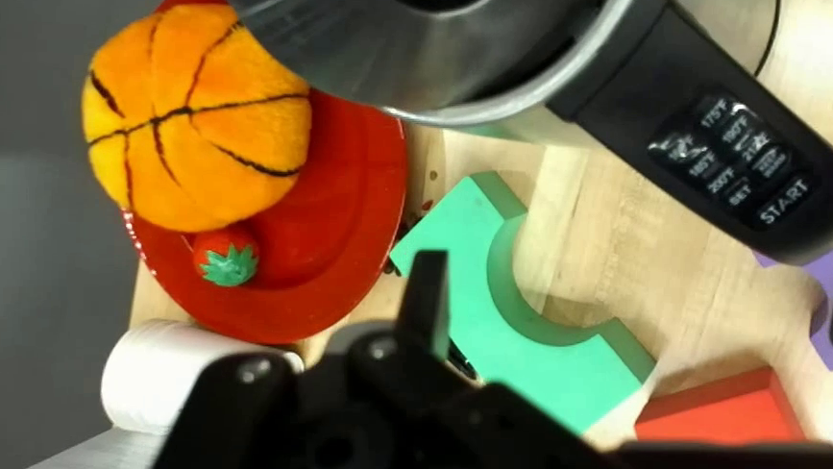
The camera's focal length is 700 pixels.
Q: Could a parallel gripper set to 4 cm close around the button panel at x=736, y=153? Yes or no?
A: Yes.
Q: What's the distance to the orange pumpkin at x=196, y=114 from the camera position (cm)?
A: In this image, the depth of the orange pumpkin at x=196, y=114 is roughly 40 cm.
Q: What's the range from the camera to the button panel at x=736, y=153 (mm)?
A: The camera is separated from the button panel at x=736, y=153 by 190 mm.
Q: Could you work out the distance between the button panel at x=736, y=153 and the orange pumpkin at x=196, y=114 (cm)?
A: The distance from the button panel at x=736, y=153 to the orange pumpkin at x=196, y=114 is 32 cm.
